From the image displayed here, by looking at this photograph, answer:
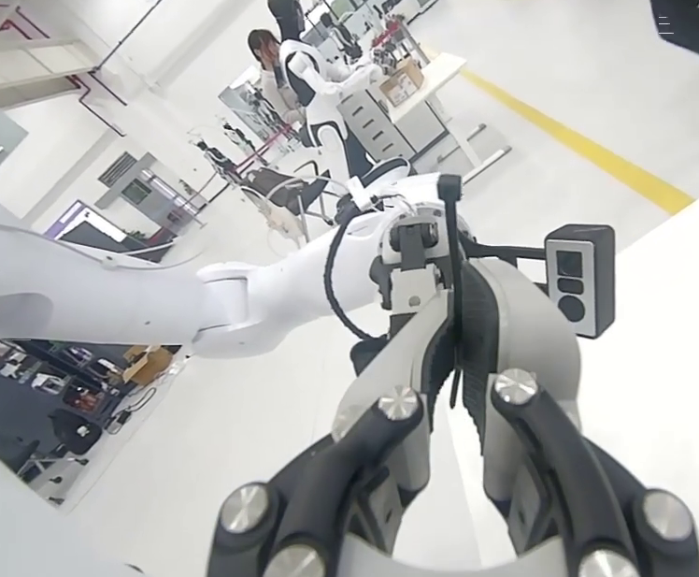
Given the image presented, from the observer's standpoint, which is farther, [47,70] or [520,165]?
[47,70]

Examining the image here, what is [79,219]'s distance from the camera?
20.229 feet

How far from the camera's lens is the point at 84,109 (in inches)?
250.20

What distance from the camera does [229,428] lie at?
2904 mm

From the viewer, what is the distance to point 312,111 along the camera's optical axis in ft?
9.050

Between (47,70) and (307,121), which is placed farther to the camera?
(47,70)

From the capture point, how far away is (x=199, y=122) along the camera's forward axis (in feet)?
21.438

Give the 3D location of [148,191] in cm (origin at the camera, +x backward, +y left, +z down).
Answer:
(-637.0, 249.7, -128.8)

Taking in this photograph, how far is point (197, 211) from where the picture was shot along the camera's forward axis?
249.92 inches

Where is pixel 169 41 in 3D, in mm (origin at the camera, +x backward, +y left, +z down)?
(-6163, 2172, -3197)

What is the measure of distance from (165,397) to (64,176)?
12.509ft

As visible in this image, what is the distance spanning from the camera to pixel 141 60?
624.8 cm

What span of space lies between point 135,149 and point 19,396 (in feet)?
11.611

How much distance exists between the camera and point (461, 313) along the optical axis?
0.364 ft

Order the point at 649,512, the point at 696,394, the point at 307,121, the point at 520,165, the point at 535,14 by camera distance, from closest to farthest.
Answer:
the point at 649,512, the point at 696,394, the point at 520,165, the point at 307,121, the point at 535,14

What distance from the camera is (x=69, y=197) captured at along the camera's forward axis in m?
6.435

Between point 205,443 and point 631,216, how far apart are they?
2836 mm

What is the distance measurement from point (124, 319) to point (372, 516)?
0.433m

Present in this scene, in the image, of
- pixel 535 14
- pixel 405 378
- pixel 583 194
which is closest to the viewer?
pixel 405 378

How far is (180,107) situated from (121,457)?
464.5cm

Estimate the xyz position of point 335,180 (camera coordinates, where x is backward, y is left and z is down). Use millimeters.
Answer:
(-3063, 50, -767)

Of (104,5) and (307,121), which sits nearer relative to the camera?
(307,121)

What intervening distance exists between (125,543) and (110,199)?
4.662 metres
